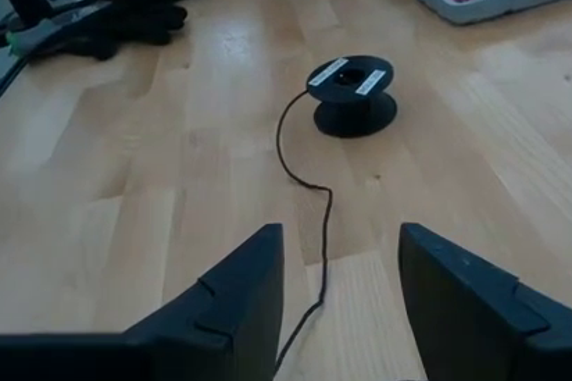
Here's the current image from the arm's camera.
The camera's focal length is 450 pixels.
What's the sideways correction so the jaws line up with the small round black spool? 2.8 cm to the right.
How much space is there between your fingertips and the black disc at (338, 121)? 25.4 cm.
Tell me whether the jaws would still fall short of the small round black spool once pushed 60 cm along their axis. (yes/no) No.
